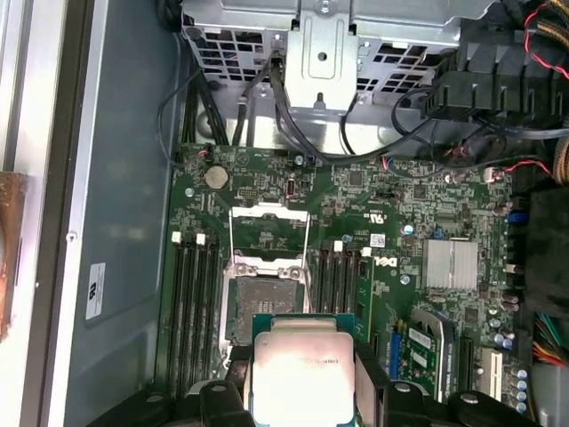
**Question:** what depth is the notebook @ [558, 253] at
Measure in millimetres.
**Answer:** I can't see the notebook here.

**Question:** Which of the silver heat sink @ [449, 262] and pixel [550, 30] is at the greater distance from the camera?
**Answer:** The silver heat sink @ [449, 262].

